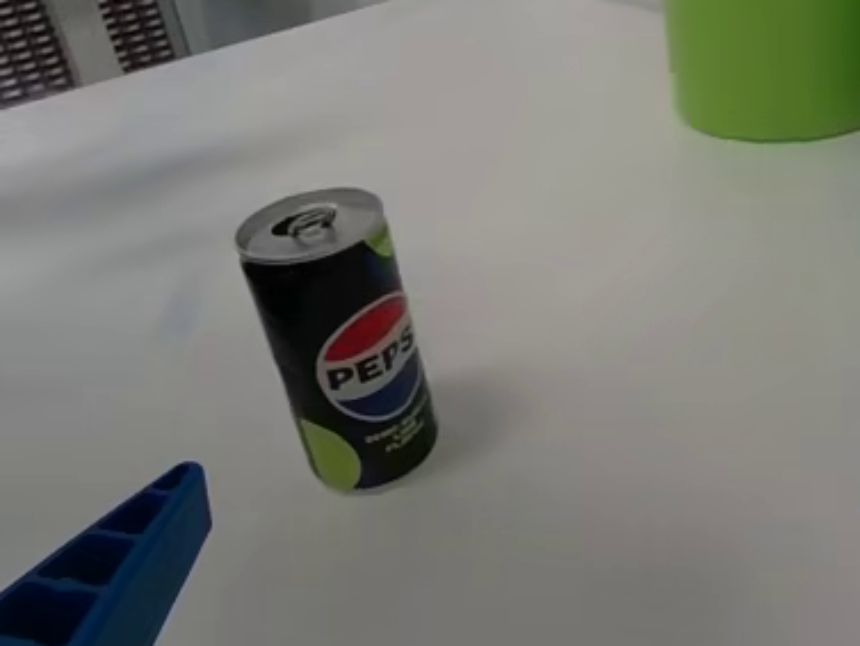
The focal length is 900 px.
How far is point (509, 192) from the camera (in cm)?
55.1
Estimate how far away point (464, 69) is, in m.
0.781
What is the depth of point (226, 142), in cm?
70.0
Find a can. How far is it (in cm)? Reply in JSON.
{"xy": [327, 288], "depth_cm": 29.5}
